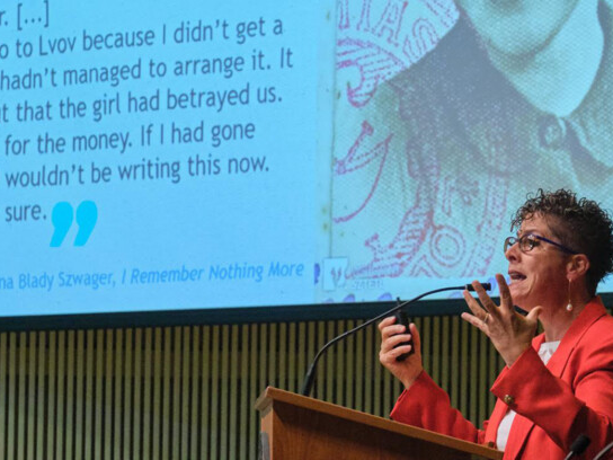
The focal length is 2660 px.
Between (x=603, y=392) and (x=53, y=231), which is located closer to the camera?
(x=603, y=392)

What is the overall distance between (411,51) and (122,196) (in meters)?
1.37

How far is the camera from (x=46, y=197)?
10280 mm

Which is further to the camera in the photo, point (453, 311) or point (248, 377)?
point (248, 377)

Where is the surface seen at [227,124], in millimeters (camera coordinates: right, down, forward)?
(-293, -389, 9822)

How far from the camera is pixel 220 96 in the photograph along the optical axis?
32.4 feet

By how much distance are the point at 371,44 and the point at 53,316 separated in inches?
64.3

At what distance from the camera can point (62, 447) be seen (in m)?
11.0

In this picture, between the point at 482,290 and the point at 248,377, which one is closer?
the point at 482,290

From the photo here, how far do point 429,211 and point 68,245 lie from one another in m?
1.61

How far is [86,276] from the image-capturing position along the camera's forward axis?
1004 centimetres

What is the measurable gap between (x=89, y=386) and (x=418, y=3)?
255 cm

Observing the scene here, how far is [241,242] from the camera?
9.67m

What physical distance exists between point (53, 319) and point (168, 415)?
99cm

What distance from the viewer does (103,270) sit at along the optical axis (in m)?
10.0

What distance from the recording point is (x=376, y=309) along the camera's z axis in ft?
30.0

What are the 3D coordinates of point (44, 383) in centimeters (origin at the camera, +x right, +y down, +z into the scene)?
(-110, 65, 1123)

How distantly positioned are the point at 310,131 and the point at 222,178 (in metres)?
0.41

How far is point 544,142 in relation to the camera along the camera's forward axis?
8.92 metres

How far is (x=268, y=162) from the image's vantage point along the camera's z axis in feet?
31.9

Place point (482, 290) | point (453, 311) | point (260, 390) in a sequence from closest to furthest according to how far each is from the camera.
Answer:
point (482, 290) → point (453, 311) → point (260, 390)

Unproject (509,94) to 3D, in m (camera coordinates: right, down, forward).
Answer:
(0.69, -0.46, 9.07)

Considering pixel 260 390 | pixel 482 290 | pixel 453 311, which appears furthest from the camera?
pixel 260 390
